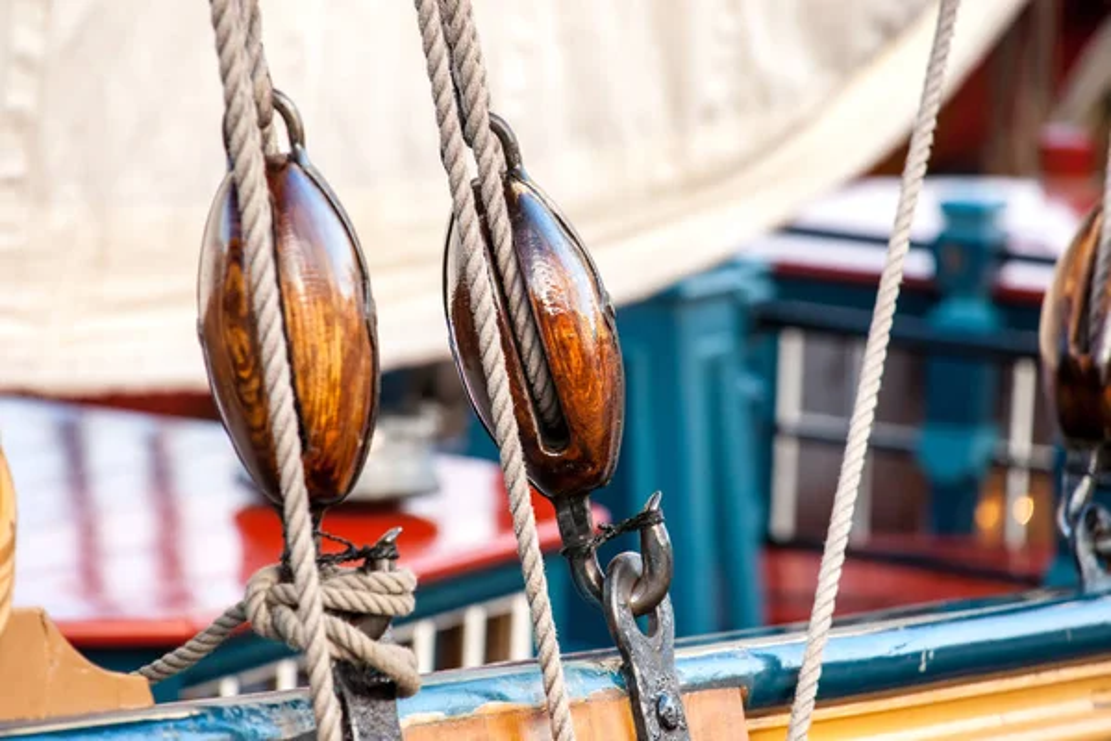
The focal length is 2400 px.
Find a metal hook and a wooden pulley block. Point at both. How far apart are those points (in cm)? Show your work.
Metal hook: pixel (589, 554), depth ≈ 151.9 cm
Wooden pulley block: pixel (310, 326), depth ≈ 139.1 cm
Offset across the image ≈ 21.7 cm
Depth offset = 151.9 - 139.1 = 12.8 cm
Distance = √(offset across the image² + depth offset²) = √(21.7² + 12.8²) = 25.2 cm
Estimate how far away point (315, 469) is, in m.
1.393
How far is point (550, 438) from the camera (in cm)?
151.5
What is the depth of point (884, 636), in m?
1.681
